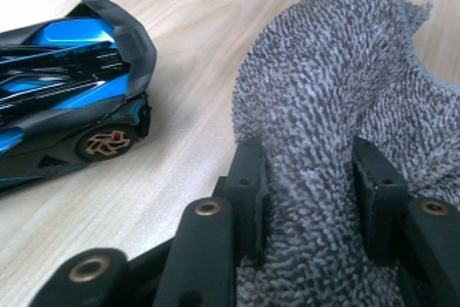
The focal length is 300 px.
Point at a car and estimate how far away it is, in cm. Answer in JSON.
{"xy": [69, 65], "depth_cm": 12.0}
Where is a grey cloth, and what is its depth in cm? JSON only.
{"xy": [335, 83], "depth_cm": 8.9}
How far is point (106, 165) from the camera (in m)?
0.131
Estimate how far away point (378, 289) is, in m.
0.074
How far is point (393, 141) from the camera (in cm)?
10.1
